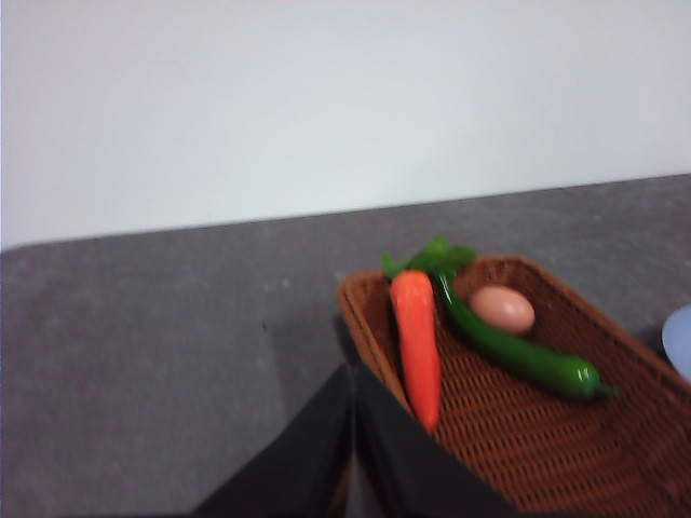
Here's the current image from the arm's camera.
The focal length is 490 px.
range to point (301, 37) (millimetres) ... 640
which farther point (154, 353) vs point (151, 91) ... point (151, 91)
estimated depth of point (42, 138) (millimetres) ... 629
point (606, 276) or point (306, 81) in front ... point (606, 276)
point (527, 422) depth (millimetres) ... 363
